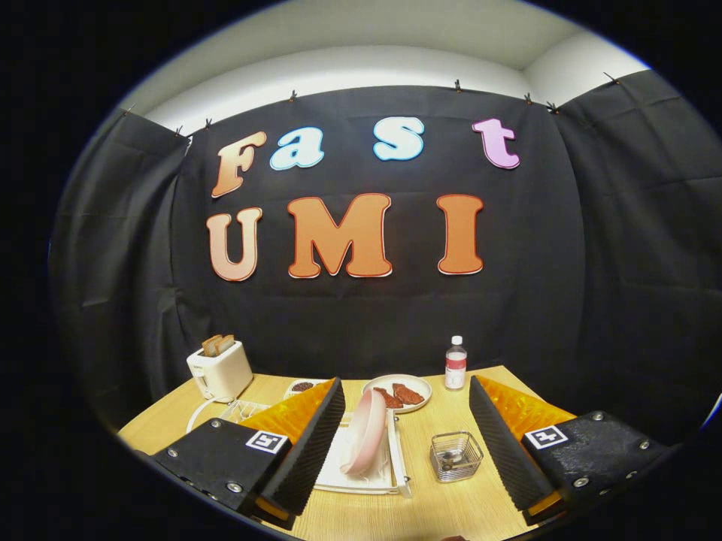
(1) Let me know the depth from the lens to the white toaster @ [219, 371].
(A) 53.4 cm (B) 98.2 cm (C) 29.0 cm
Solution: A
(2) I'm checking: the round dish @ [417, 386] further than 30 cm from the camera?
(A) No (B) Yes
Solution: B
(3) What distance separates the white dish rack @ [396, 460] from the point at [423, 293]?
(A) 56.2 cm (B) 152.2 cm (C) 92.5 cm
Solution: A
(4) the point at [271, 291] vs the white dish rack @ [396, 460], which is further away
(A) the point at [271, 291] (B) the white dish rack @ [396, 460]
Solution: A
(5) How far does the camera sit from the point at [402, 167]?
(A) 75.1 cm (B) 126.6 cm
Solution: A
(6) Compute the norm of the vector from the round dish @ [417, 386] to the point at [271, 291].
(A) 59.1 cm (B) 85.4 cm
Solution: A
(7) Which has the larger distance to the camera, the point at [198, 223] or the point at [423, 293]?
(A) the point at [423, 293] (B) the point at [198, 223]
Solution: B
